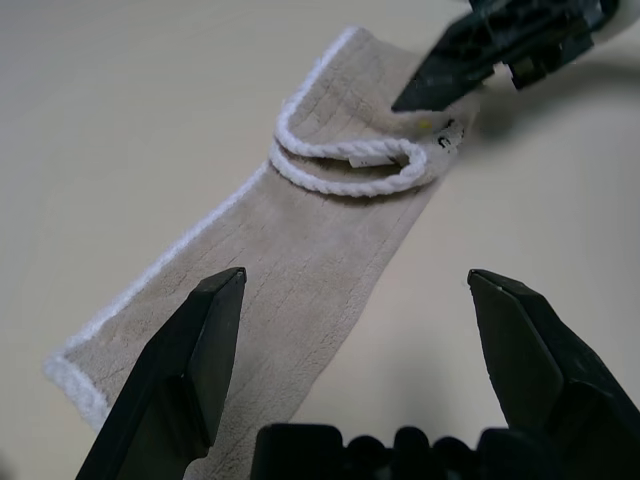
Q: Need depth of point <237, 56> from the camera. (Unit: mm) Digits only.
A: 421
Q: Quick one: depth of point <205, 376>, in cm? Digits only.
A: 8.5
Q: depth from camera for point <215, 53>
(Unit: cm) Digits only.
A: 43.3
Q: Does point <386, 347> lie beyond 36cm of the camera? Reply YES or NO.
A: NO
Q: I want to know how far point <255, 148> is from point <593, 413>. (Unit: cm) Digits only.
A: 28.3
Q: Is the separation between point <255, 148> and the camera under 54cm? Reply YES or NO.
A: YES
